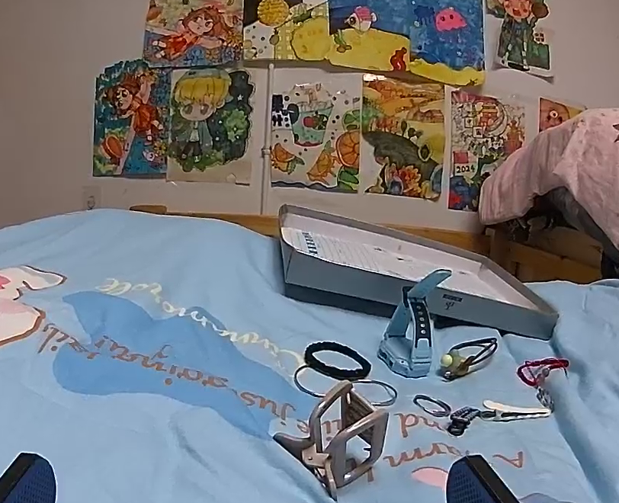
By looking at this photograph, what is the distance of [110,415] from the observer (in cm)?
21.2

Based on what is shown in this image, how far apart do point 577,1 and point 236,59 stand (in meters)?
1.21

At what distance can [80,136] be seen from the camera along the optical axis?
52.28 inches

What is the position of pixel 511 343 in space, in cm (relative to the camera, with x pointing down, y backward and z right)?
(9.6, -49.3, 23.1)

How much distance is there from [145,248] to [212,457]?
0.32 m

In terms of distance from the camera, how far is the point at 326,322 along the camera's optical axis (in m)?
0.46

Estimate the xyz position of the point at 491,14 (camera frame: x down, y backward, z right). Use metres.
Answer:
(-0.781, -1.305, 0.597)

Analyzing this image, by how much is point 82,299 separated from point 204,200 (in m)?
1.07

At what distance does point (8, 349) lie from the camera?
0.750ft

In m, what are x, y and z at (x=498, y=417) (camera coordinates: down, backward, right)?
(0.120, -0.324, 0.147)

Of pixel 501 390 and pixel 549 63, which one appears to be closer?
pixel 501 390

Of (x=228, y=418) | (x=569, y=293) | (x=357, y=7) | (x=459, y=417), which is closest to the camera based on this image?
(x=228, y=418)

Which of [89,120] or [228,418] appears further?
[89,120]

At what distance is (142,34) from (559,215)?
1275 millimetres

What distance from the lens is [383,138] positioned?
4.442 ft

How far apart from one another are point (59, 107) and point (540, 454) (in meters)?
1.53

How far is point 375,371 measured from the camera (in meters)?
0.39

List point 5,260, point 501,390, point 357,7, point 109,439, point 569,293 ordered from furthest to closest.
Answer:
1. point 357,7
2. point 569,293
3. point 5,260
4. point 501,390
5. point 109,439

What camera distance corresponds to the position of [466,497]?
93mm

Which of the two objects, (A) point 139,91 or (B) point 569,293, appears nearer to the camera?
(B) point 569,293

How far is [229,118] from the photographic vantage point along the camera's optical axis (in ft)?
4.38

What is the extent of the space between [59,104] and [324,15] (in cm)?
86.4

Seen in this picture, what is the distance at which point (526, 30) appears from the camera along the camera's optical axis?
1.31 m
